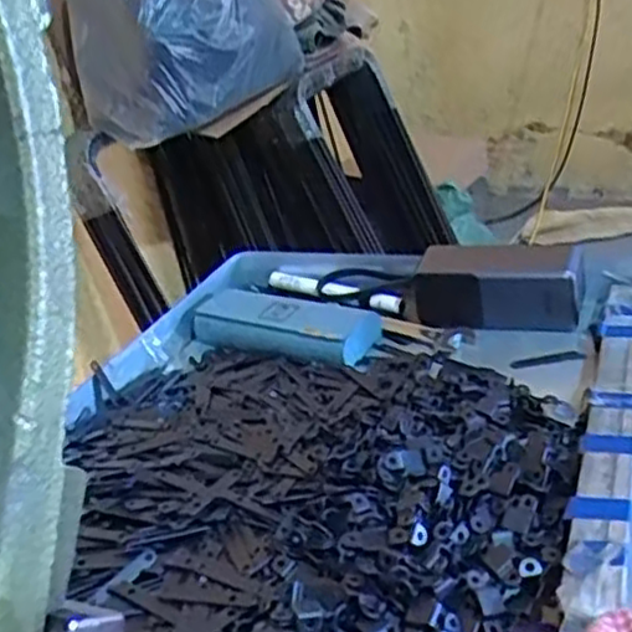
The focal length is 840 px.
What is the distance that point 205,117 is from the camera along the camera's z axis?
4.501ft

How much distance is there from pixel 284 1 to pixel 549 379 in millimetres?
1139

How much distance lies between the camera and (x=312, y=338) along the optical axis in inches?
25.70

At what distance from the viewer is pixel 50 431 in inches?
7.79

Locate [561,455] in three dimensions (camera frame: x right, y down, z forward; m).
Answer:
(0.148, 0.084, 0.502)

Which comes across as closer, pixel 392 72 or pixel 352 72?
pixel 352 72

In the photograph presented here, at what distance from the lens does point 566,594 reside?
1.318ft

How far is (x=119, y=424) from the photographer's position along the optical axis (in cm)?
60.2

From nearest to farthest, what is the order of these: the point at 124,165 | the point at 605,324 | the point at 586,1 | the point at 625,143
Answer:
the point at 605,324 < the point at 124,165 < the point at 586,1 < the point at 625,143

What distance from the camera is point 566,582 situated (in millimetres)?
406

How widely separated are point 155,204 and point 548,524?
4.777 ft

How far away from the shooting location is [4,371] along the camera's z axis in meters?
0.196

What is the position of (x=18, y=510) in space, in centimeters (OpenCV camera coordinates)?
(-6.7, 4.4, 19.2)

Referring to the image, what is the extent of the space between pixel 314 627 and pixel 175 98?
1084 millimetres

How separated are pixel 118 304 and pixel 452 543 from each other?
4.277ft

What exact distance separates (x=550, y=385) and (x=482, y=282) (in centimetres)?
10.8

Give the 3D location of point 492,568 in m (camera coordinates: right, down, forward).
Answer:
(0.091, 0.130, 0.432)

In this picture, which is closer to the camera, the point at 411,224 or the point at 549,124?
the point at 411,224

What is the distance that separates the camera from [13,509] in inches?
7.53

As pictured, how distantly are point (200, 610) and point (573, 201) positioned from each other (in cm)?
247.5

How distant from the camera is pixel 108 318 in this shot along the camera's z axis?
1.674 m

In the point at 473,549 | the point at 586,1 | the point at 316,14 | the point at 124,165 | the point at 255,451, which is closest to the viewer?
the point at 473,549
